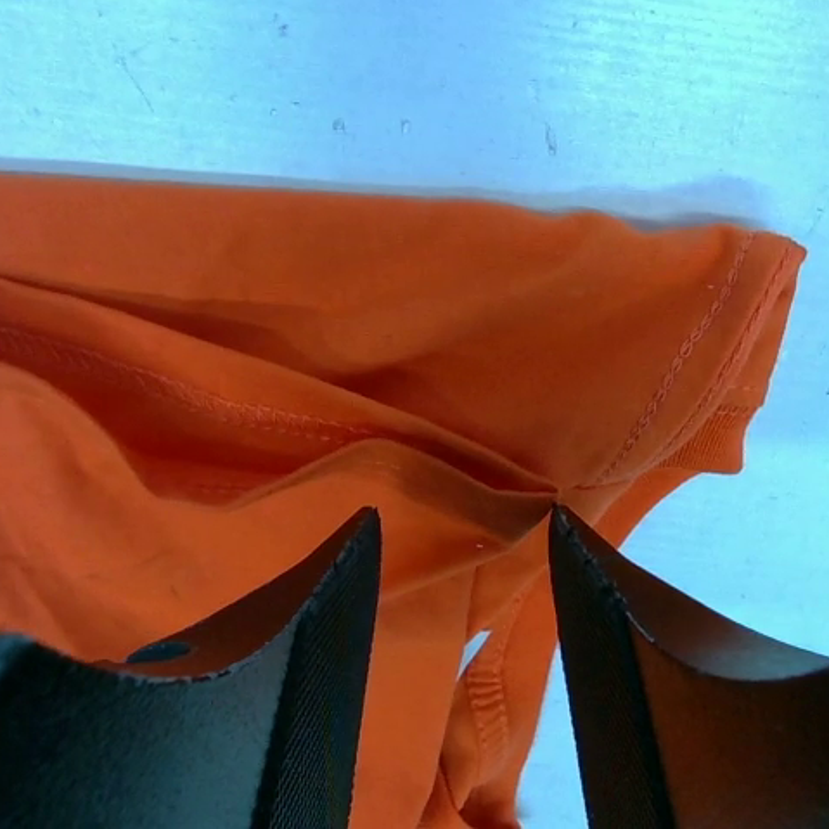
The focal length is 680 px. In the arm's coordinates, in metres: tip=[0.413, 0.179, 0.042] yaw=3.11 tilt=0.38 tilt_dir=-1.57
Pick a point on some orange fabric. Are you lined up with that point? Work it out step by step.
Orange fabric: at (165, 379)
Where the gripper would land: (468, 456)
Error right in the picture ≈ -0.072 m
Error up in the picture ≈ 0.019 m
Picture right, in the arm's axes = (cos(yaw), sin(yaw)) = (cos(3.11), sin(3.11)) = (-1.000, 0.032)
Picture up, in the arm's axes = (-sin(yaw), cos(yaw)) = (-0.032, -1.000)
Move = error right × picture right + error up × picture up = -0.072 × (-1.000, 0.032) + 0.019 × (-0.032, -1.000) = (0.071, -0.021) m
Target = tip + move = (0.413, 0.179) + (0.071, -0.021) = (0.484, 0.158) m
Distance to move = √(0.071² + (-0.021)²) = 0.074 m
Lined up (within 0.02 m)? 0.074 ≥ 0.02, so no
